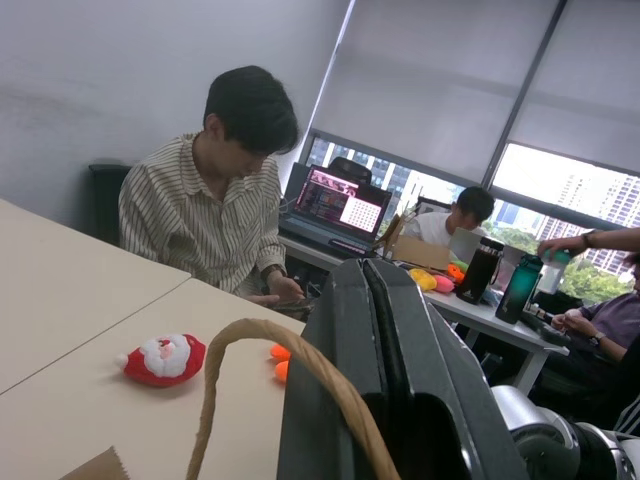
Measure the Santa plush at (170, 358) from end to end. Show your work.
True span ≈ 7.8 cm
Edges: (132, 378), (201, 343)
Span in pixels = √((201 − 132)² + (378 − 343)²) = 77 px
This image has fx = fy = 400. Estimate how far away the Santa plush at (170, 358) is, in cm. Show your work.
Depth = focal length × true span / span in pixels = 400 × 7.8 / 77 = 40.5 cm
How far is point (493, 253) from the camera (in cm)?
145.1
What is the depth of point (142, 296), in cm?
60.4
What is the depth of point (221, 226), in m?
1.058
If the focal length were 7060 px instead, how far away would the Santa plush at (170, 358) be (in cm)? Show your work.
Depth = focal length × true span / span in pixels = 7060 × 7.8 / 77 = 715.2 cm
